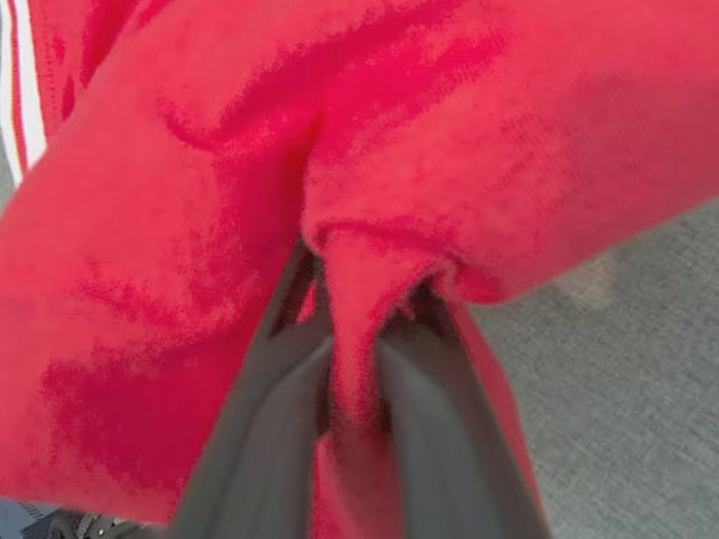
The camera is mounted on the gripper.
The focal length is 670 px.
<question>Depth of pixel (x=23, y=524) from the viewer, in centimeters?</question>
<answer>57.5 centimeters.</answer>
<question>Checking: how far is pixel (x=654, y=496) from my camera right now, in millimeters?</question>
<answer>157 millimeters.</answer>
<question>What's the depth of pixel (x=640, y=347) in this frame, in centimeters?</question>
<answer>15.2 centimeters.</answer>
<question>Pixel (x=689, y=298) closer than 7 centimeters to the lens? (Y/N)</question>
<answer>N.</answer>
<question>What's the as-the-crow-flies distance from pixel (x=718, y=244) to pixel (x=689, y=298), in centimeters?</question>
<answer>1.3 centimeters.</answer>
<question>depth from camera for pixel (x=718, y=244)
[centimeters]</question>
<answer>14.1 centimeters.</answer>
